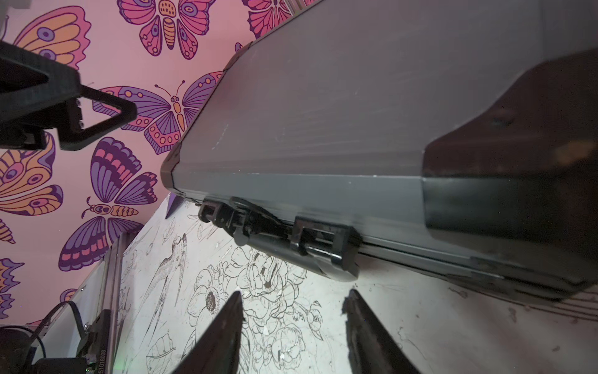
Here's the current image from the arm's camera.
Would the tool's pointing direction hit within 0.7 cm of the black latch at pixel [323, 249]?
no
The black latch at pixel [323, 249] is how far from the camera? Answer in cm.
The z-distance from the camera to the black latch at pixel [323, 249] is 11.1 cm.
